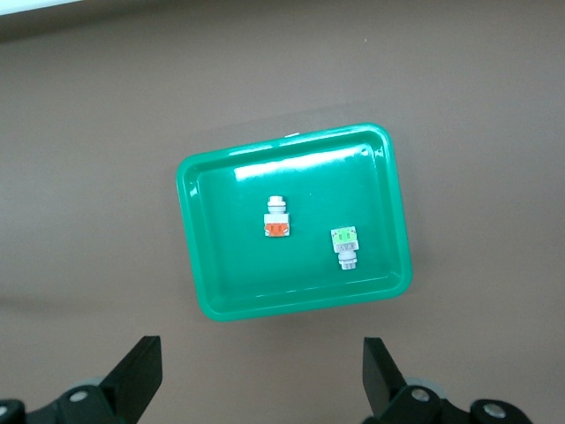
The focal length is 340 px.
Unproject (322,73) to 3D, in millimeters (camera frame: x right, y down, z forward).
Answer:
(58, -219, 527)

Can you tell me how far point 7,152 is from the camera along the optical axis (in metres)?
0.57

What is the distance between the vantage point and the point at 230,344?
56.3 cm

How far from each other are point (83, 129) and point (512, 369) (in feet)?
2.59

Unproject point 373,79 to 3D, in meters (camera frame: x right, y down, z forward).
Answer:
(0.136, -0.208, 0.521)

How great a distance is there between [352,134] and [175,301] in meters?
0.39

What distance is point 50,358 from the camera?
0.59m

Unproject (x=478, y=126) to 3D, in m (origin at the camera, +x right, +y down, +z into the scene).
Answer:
(0.291, -0.135, 0.513)

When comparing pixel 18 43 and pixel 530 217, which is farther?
pixel 18 43

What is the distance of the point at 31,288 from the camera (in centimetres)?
58.6

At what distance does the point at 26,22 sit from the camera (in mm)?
558

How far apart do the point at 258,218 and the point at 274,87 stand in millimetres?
206

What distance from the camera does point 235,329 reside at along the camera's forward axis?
561 millimetres

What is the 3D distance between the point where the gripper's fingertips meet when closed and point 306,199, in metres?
0.39

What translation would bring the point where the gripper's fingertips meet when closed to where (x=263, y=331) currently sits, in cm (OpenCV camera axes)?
(-2.5, 12.7, 39.3)

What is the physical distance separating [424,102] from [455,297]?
0.30 metres

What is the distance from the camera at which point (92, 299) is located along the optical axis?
578 mm

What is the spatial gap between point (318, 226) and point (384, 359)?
415 millimetres

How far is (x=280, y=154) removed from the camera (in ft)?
1.74

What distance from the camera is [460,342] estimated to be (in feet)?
1.75

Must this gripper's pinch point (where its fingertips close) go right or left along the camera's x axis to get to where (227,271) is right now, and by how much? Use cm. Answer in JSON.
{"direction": "left", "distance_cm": 8.4}

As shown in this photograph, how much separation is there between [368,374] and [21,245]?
658 millimetres

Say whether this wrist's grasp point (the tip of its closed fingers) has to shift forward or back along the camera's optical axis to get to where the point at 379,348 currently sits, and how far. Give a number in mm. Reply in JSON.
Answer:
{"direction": "back", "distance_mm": 28}

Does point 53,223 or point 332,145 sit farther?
point 53,223

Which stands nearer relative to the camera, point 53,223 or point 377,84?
point 377,84
